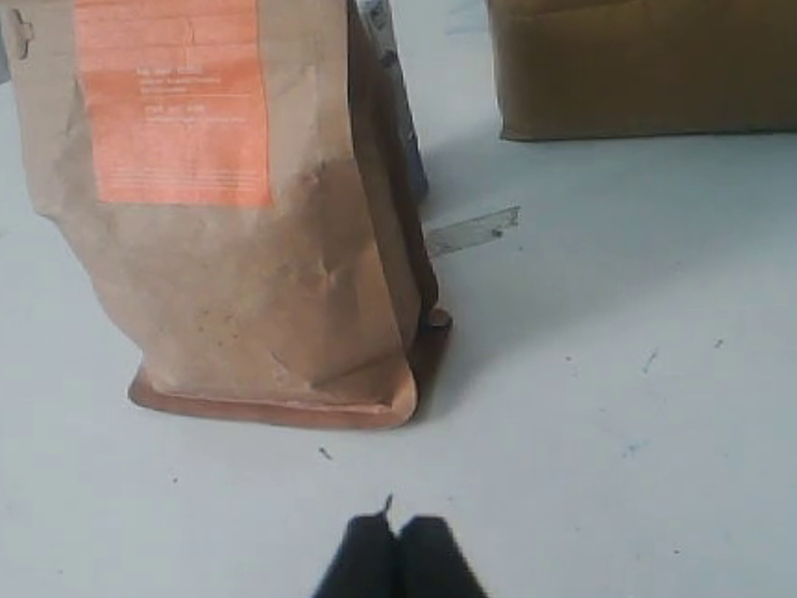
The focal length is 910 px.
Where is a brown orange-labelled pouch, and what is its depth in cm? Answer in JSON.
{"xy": [213, 156], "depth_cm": 27.6}
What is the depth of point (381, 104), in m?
0.282
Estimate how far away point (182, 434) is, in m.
0.348
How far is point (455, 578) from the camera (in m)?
0.098
